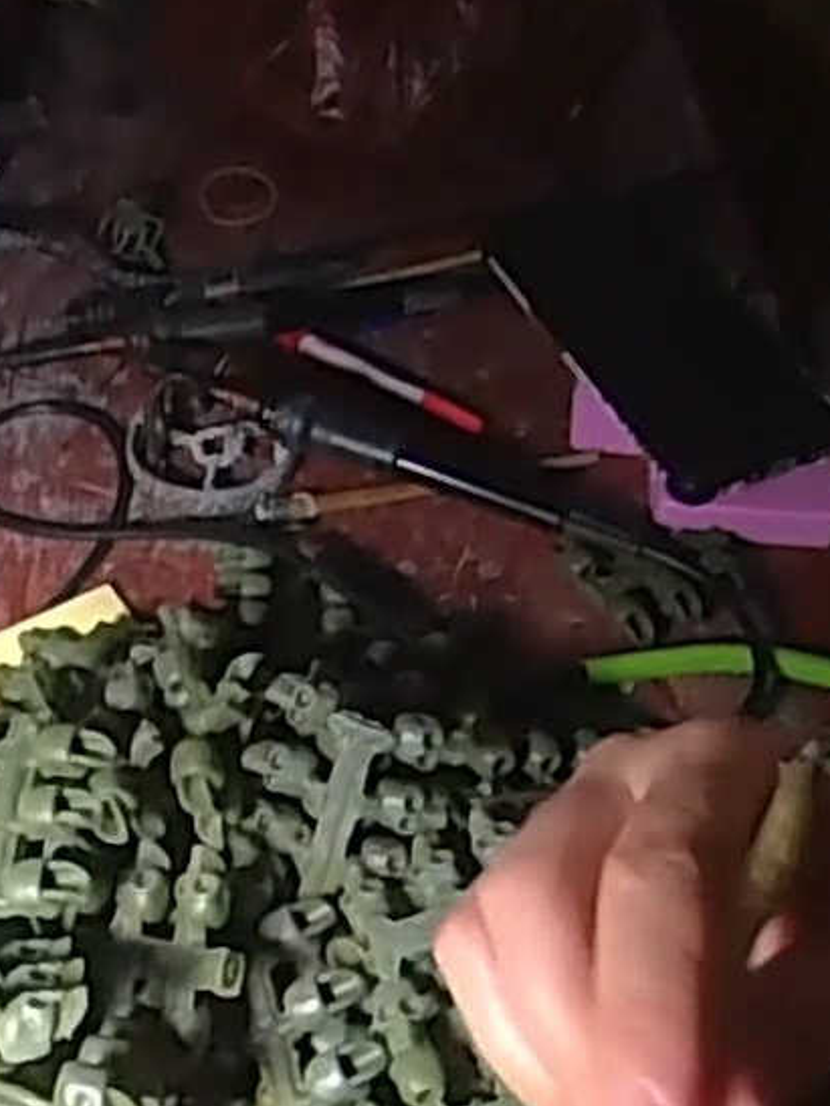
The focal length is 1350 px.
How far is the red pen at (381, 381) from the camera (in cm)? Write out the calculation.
Edges: (280, 331), (486, 425)
Actual size across the line of sight ≈ 10.0 cm
Apparent size = √((486 - 280)² + (425 - 331)²) = 226 px
Depth = focal length × actual size / apparent size = 1350 × 10.0 / 226 = 59.7 cm
